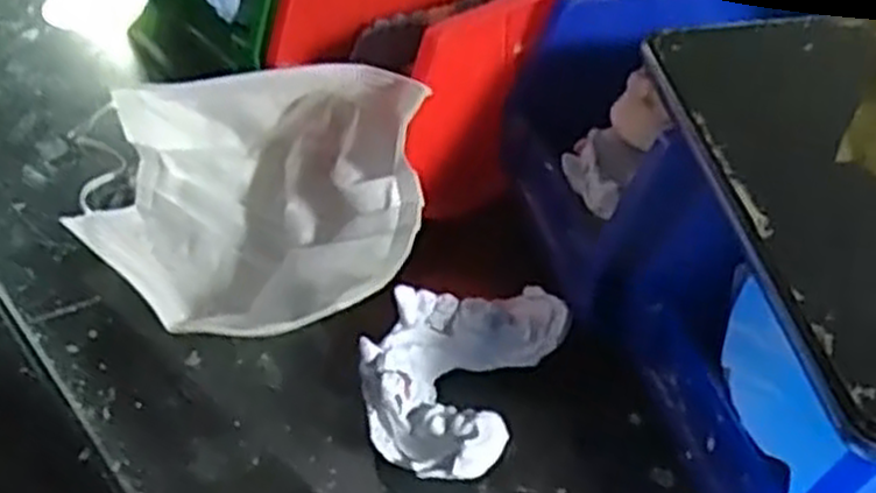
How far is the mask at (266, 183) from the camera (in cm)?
34.8
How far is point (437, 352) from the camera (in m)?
0.29
